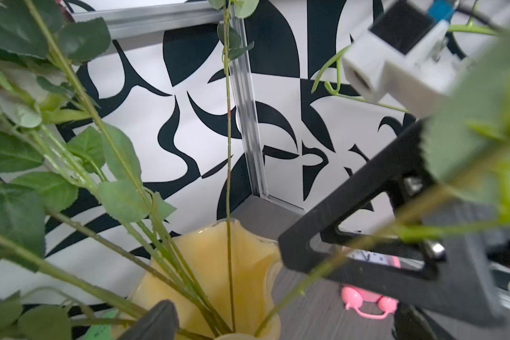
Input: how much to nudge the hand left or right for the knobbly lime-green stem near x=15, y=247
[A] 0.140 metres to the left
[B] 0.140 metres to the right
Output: [A]
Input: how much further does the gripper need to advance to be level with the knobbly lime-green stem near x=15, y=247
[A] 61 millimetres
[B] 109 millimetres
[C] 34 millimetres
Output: [C]
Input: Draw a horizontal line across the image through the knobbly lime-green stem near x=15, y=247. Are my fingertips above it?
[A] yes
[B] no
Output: [B]
